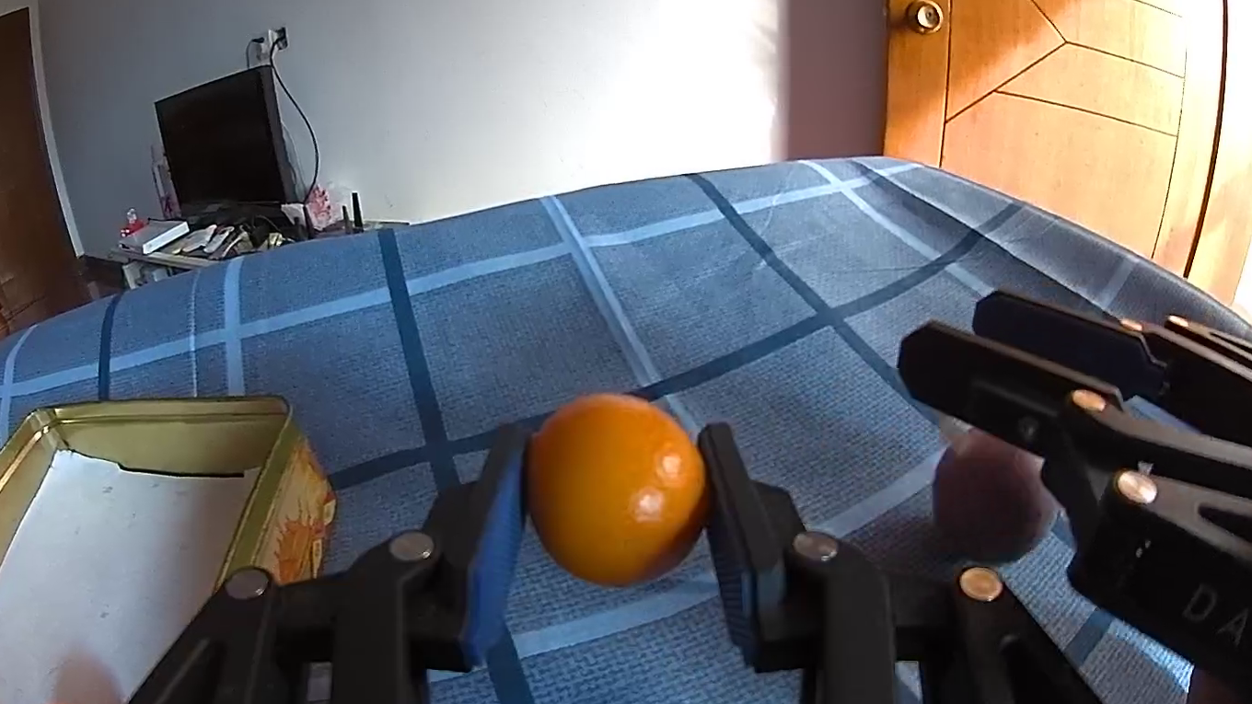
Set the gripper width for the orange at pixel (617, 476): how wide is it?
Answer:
about 33 millimeters
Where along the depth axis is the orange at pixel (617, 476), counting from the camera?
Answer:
about 94 millimeters
